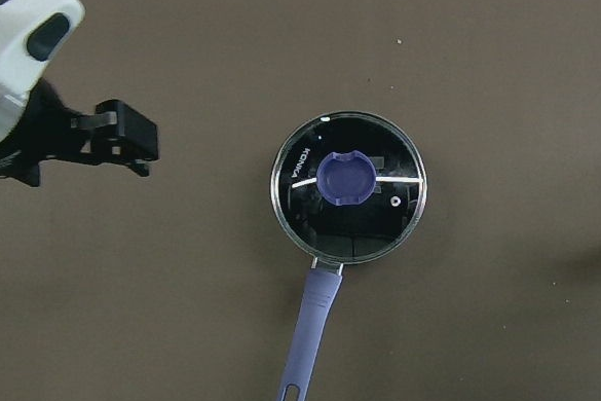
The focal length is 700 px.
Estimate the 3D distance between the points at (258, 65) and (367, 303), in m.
0.326
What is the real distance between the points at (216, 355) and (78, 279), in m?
0.190
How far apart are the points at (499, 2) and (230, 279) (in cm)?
48.1
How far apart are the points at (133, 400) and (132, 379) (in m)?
0.024
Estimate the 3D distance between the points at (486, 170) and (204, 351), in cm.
40.7
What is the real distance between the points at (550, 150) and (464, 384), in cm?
30.4
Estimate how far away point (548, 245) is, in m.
0.852
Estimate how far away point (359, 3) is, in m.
0.888
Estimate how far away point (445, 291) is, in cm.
84.8
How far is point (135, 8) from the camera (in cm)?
88.8
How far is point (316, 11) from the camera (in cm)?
88.6
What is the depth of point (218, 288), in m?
0.849
